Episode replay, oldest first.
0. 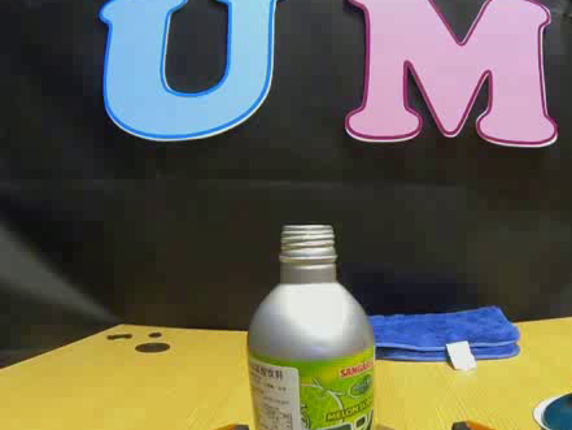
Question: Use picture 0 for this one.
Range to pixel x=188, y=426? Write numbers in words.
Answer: Thirty-two centimetres

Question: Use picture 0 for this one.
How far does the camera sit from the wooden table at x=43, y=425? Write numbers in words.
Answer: Twenty-nine centimetres

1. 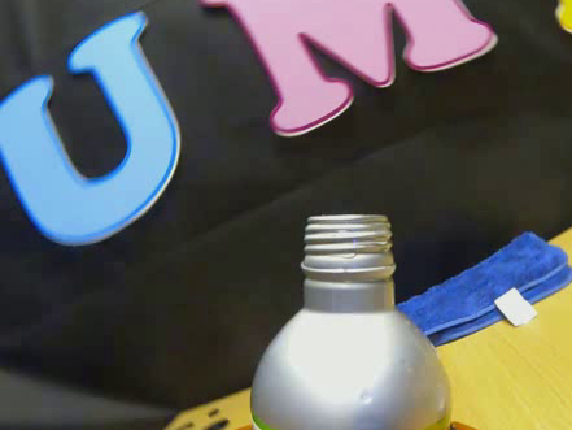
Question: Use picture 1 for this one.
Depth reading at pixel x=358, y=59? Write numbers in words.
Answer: Forty-six centimetres

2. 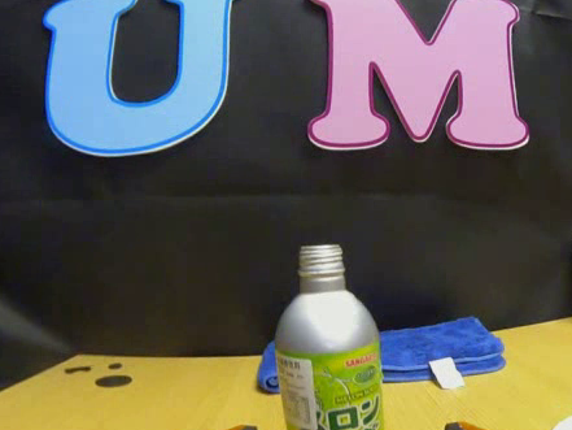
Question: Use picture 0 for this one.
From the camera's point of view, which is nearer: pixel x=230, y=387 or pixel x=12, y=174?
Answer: Pixel x=230, y=387

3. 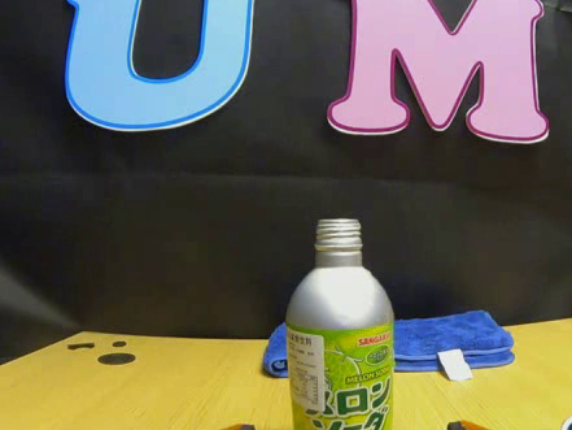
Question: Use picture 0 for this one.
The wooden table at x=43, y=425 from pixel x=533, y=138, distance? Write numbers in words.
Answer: Seventy-two centimetres

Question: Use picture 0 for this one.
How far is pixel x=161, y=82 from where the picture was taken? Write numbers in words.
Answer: Fifty-six centimetres

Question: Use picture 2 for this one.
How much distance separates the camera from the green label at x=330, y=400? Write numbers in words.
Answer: Twenty centimetres

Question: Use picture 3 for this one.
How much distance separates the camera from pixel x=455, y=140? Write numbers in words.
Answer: Fifty centimetres

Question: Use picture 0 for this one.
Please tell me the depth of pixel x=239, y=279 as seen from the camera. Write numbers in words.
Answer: Fifty-nine centimetres

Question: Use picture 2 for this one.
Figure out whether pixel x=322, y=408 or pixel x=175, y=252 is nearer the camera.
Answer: Pixel x=322, y=408

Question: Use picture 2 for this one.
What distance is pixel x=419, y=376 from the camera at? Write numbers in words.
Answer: Forty-three centimetres

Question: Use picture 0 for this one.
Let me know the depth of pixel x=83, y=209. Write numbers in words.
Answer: Sixty centimetres

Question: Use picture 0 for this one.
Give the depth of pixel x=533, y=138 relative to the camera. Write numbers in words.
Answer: Fifty-one centimetres

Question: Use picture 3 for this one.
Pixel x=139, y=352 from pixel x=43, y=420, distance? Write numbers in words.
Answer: Twenty-one centimetres

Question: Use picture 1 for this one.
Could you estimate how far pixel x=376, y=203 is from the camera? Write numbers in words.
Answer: Forty-nine centimetres

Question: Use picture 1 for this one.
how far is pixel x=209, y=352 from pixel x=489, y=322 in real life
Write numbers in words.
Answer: Thirty-six centimetres

